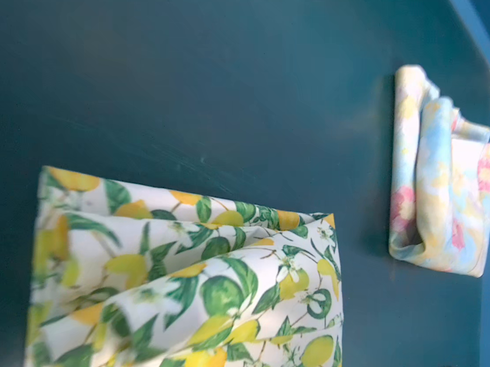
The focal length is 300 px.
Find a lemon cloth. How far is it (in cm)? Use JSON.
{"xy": [185, 290], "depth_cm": 12.1}
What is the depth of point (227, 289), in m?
0.130
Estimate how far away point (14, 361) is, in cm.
11.8
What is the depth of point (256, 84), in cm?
19.4
